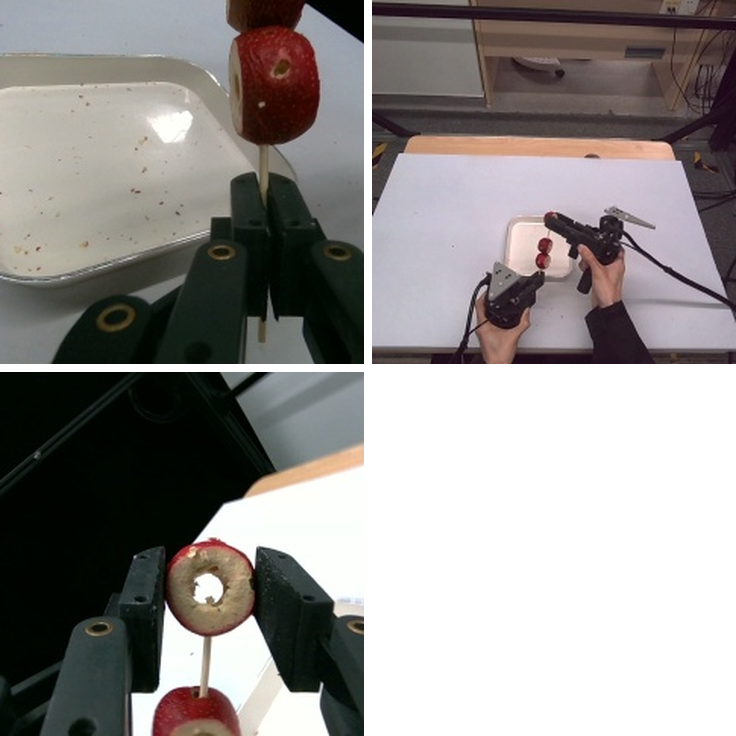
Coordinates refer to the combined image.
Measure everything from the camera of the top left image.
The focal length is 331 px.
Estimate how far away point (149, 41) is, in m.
0.290
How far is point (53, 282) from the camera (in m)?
0.109
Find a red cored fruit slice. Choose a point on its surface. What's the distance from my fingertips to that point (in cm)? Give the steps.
Where the fingertips would meet: at (254, 203), depth ~ 11.4 cm
Red cored fruit slice: at (275, 85), depth ~ 7.9 cm
Forward = object depth - fingertip depth = 7.9 - 11.4 = -3.5 cm
Right of the fingertips ~ 0.2 cm
Down from the fingertips ~ -3.1 cm
Distance = sqrt(forward**2 + right**2 + down**2) = sqrt((-3.5)**2 + 0.2**2 + (-3.1)**2) = 4.7 cm
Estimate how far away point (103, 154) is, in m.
0.175
